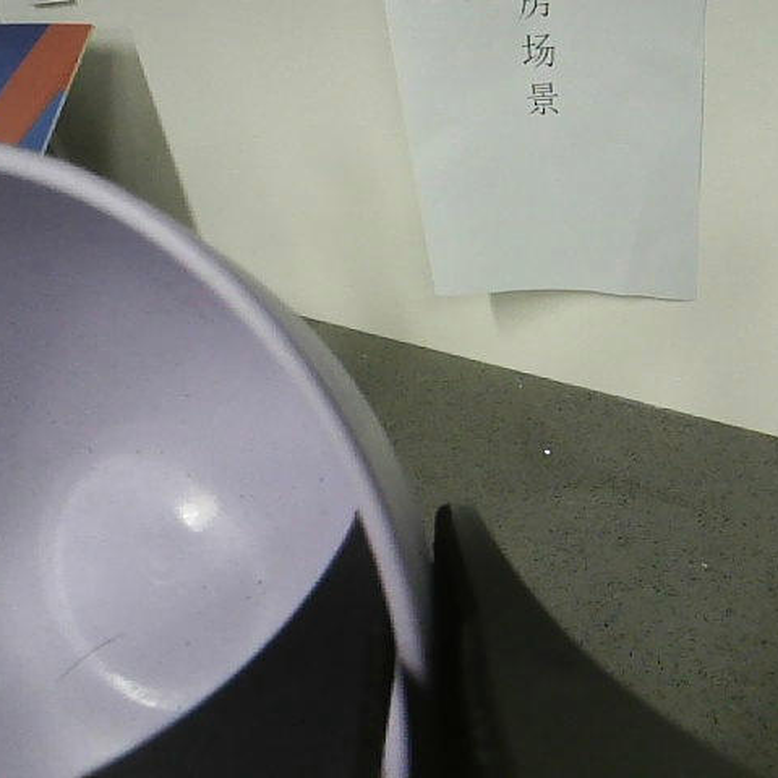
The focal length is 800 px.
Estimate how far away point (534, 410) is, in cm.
71.2
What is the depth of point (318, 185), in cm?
78.5
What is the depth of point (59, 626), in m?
0.160
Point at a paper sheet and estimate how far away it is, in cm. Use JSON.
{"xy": [553, 112], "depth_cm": 55.2}
